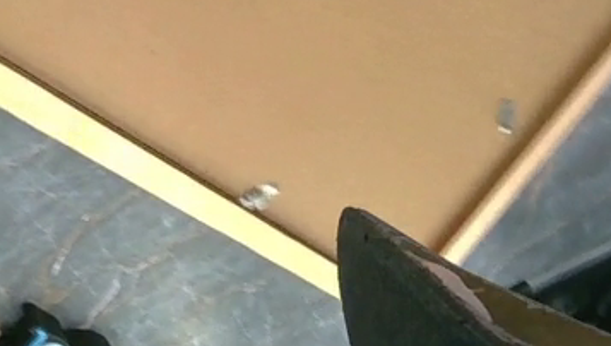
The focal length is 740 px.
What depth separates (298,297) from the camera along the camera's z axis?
418 millimetres

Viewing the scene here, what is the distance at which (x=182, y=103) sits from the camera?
31.4 centimetres

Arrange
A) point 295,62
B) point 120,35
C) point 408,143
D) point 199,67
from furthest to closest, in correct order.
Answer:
point 408,143 > point 295,62 > point 199,67 > point 120,35

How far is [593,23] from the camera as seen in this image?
1.395 ft

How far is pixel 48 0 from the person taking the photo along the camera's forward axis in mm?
263

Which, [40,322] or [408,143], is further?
[408,143]

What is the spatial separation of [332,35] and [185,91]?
0.241 feet

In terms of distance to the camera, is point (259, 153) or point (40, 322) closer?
point (40, 322)

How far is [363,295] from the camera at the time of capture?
134 mm

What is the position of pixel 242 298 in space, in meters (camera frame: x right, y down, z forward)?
(-0.035, 0.066, 0.396)

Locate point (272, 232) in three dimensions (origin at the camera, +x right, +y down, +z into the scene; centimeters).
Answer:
(-1.7, 2.9, 36.8)

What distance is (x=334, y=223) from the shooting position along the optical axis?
395 mm

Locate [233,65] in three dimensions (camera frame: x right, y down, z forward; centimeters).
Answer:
(-3.2, -4.6, 31.9)

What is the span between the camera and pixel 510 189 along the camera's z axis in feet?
1.442

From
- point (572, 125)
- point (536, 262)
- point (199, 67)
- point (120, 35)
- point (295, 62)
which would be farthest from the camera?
point (536, 262)

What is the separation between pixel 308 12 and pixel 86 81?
10.3cm

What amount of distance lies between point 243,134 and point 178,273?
0.081m

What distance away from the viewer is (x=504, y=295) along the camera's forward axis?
0.105 metres

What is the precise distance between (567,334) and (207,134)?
250 millimetres

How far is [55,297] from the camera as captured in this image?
1.094 ft

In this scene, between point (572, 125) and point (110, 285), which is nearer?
point (110, 285)

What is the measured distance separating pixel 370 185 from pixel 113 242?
0.447 feet

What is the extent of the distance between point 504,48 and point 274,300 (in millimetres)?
176
